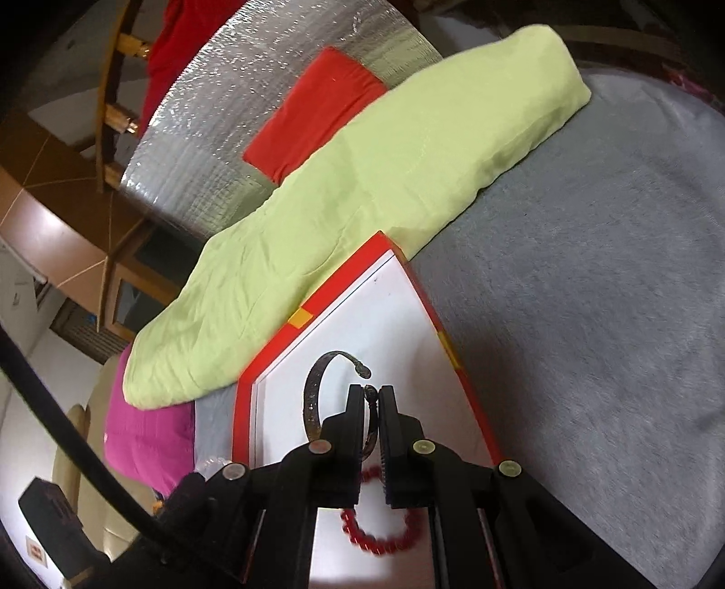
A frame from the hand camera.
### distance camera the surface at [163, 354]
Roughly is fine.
About 36 centimetres.

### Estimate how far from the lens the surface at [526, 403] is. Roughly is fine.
About 13 centimetres.

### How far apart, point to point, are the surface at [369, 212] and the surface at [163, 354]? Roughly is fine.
About 39 centimetres.

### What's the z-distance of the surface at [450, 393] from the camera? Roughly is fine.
About 16 centimetres.

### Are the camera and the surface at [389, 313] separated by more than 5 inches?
Yes.

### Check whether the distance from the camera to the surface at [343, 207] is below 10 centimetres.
No.

